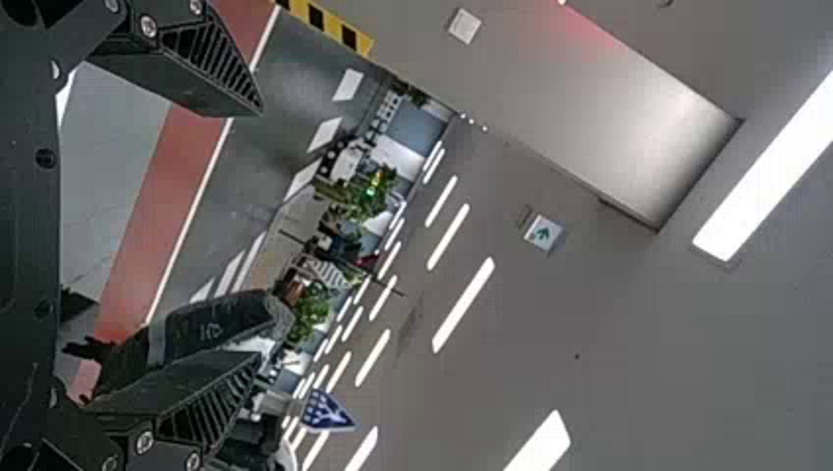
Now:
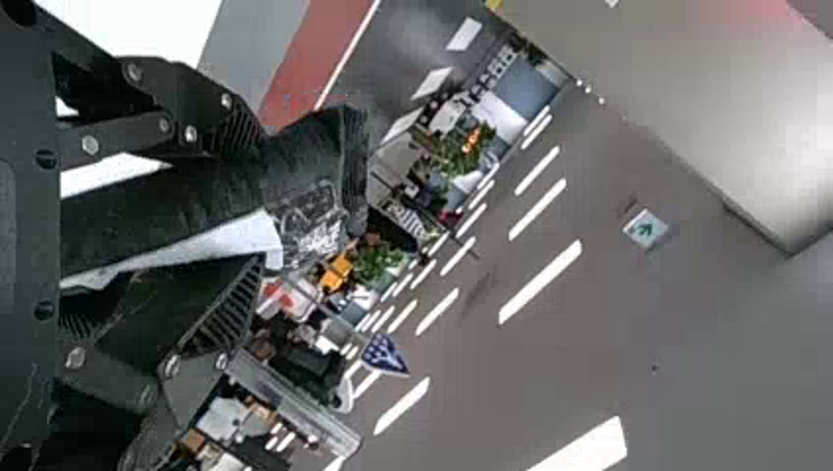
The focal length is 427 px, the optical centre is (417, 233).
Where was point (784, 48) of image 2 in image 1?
[608, 63]
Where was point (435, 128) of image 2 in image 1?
[336, 177]
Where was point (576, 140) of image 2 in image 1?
[470, 167]
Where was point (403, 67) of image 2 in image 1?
[293, 123]
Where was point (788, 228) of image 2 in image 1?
[651, 207]
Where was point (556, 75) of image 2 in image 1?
[442, 112]
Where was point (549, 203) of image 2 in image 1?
[457, 228]
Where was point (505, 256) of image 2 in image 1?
[428, 286]
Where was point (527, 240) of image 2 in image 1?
[444, 267]
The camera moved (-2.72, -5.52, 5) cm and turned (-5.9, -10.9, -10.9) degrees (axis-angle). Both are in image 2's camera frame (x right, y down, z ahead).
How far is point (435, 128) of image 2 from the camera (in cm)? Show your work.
Same point in image 1: (336, 177)
Lens distortion: small
Corrected for the turn = (336, 177) rotated by (5.9, 10.9, 10.9) degrees = (433, 126)
Parallax in x = 433 - 435 = -2 px, too small to triangulate
Depth by eye: about 900.6 cm
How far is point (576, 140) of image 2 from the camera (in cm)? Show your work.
Same point in image 1: (470, 167)
Lens distortion: small
Corrected for the turn = (470, 167) rotated by (5.9, 10.9, 10.9) degrees = (574, 137)
Parallax in y = 137 - 140 = -3 px, too small to triangulate
Depth by eye: about 778.2 cm
